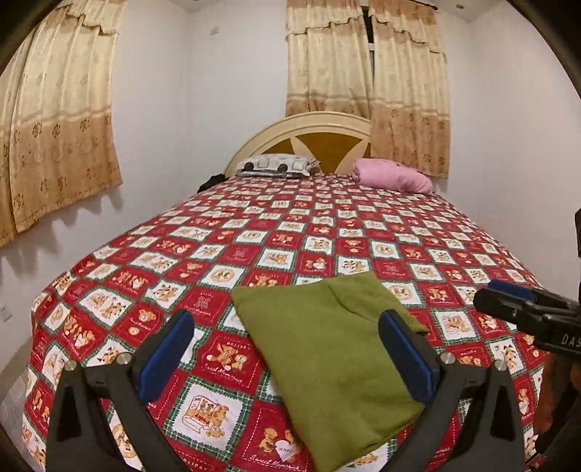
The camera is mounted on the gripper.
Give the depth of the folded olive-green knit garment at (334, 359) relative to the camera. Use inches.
8.7 inches

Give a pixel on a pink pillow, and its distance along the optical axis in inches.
(392, 178), 49.9 inches

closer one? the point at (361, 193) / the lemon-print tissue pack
not in view

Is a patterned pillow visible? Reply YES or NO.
YES

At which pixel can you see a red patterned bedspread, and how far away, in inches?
(327, 232), 25.9 inches

